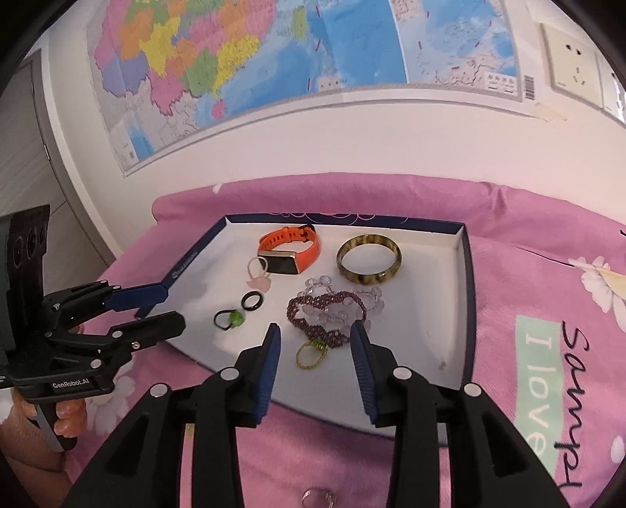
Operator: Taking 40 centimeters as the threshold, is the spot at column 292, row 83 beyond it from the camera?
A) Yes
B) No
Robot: B
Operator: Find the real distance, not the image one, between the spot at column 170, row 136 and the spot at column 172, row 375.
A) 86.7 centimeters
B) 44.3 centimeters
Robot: B
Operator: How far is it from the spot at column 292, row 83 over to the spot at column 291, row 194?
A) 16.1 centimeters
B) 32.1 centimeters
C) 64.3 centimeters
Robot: A
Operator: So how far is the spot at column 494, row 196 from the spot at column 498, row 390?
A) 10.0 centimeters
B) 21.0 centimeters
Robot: B
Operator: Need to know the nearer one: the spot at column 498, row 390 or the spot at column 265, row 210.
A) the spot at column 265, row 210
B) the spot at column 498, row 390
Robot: B
